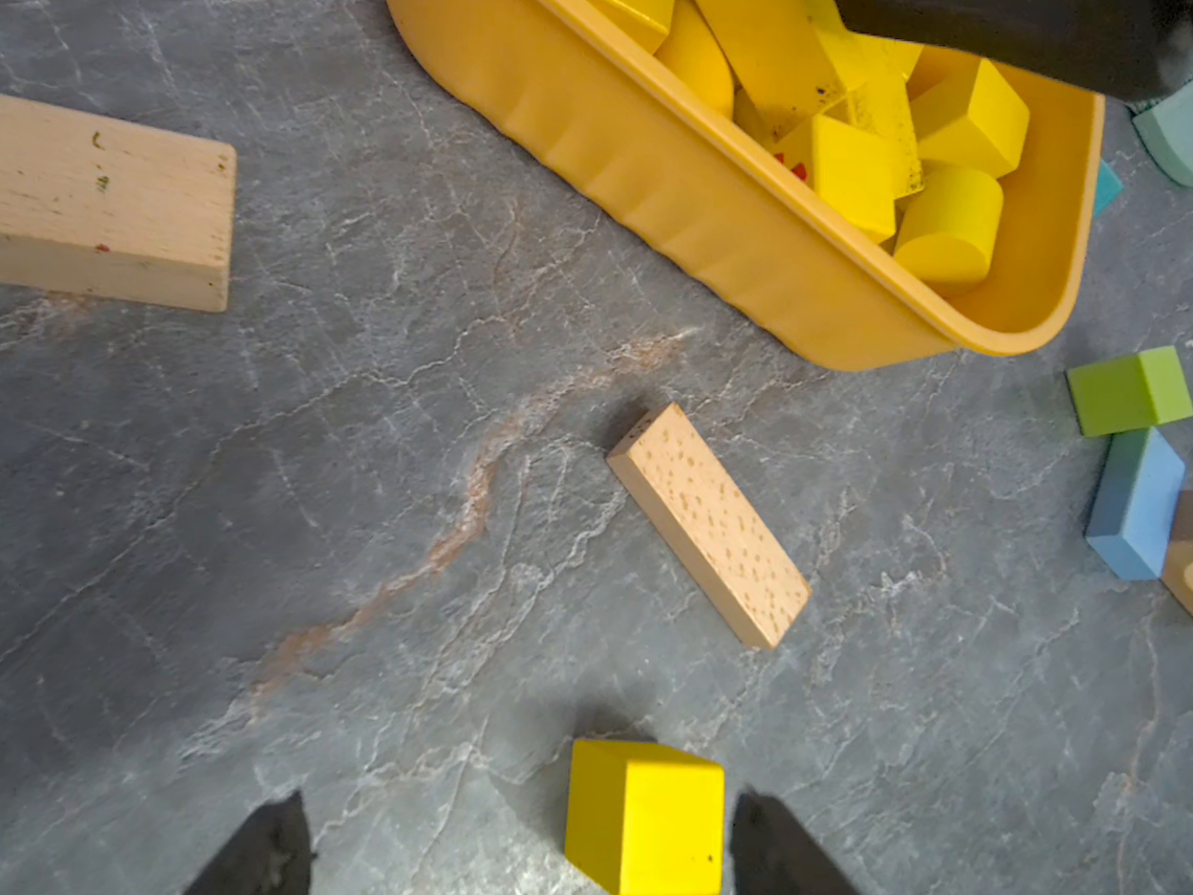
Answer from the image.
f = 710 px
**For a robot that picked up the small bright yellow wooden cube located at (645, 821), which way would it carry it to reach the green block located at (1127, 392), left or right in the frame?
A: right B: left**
A

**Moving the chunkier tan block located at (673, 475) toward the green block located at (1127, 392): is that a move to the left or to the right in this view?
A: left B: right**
B

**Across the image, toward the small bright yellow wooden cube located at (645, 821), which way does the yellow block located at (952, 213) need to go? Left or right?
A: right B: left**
B

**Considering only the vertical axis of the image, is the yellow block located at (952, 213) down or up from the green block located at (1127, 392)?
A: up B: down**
A

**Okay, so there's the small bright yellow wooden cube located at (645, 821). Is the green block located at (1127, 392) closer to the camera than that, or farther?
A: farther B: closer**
A

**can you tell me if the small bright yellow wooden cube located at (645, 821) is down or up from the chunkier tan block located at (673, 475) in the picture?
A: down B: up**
A

